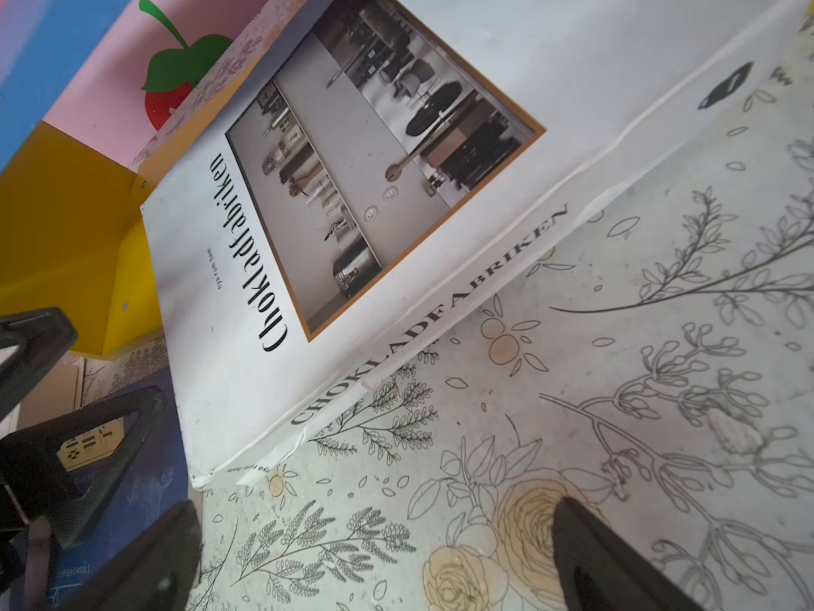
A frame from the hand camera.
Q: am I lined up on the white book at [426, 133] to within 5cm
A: No.
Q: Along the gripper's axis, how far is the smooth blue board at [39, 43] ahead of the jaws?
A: 6.9cm.
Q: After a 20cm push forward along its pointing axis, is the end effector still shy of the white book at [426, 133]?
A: No.
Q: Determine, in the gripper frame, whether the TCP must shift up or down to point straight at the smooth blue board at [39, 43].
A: Up.
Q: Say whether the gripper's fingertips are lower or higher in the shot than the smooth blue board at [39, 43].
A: Lower.
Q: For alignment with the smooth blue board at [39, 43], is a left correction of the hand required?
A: Yes.
